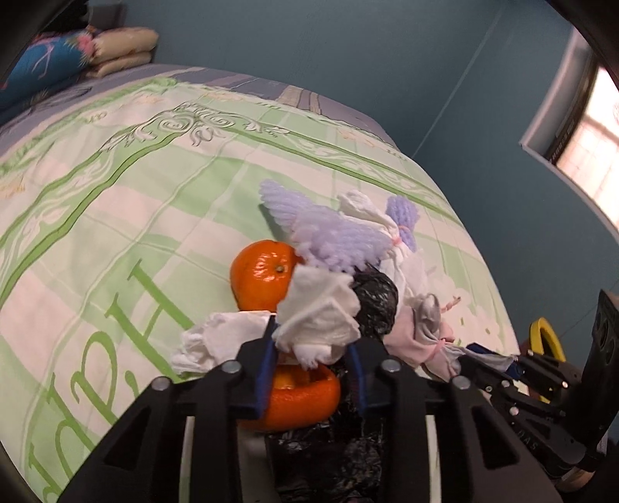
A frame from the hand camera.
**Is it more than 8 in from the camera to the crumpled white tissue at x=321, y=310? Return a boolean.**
False

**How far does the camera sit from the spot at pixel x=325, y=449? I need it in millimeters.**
~87 mm.

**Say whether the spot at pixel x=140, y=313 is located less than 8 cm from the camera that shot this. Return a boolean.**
False

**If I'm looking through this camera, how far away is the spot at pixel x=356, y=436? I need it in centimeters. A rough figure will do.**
~10 cm.

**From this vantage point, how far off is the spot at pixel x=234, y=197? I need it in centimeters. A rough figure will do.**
~24 cm.

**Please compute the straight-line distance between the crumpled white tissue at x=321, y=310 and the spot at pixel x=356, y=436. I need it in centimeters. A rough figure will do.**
~8 cm.

